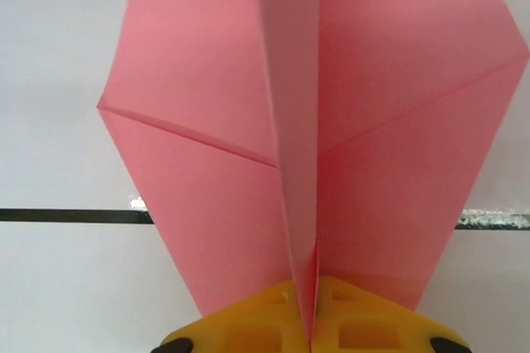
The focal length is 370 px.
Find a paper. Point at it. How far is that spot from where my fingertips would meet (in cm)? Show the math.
Where the fingertips would meet: pixel (309, 299), depth: about 9.3 cm
Paper: pixel (311, 86), depth: about 9.7 cm
Ahead = object depth - fingertip depth = 9.7 - 9.3 = 0.4 cm
Right of the fingertips: about 0.1 cm
Down from the fingertips: about -5.4 cm
Total distance = sqrt(ahead^2 + right^2 + down^2) = sqrt(0.4^2 + 0.1^2 + (-5.4)^2) = 5.4 cm
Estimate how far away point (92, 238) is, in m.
0.110
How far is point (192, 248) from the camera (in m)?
0.104
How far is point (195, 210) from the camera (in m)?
0.104
